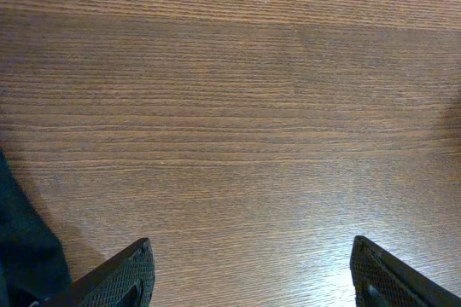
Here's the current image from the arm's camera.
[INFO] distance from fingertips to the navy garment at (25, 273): 16.4 cm
